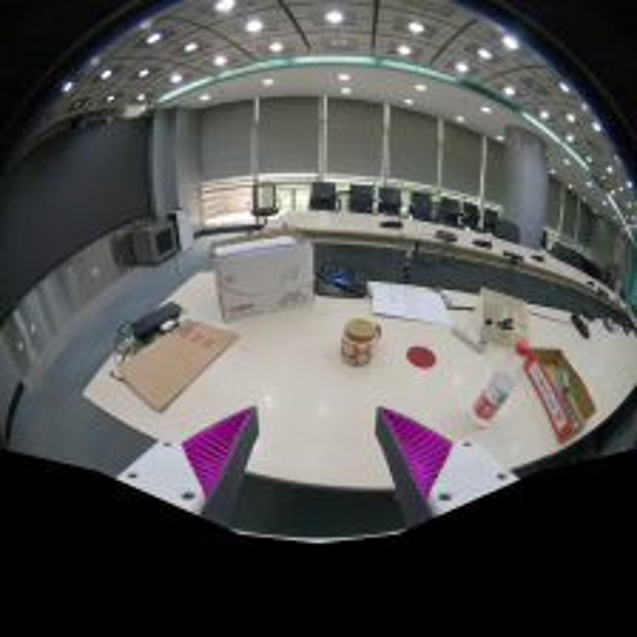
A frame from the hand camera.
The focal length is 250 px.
Question: I'd like the distance from the camera to the pale table located at column 314, row 399. No need to be exact. Say it as you would aloud.
Answer: fifty-three centimetres

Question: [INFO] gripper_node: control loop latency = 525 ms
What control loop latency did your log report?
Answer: The log reported a control loop latency of 525 ms.

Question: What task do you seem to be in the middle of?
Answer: Possibly moving a mug onto a coaster.

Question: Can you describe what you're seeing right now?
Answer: I see a pale table in a large meeting room, with various items on it such as a patterned mug, a white box, papers and a plastic bottle, and my two gripper fingers in front.

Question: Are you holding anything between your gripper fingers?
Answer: No, there is nothing held between my gripper fingers.

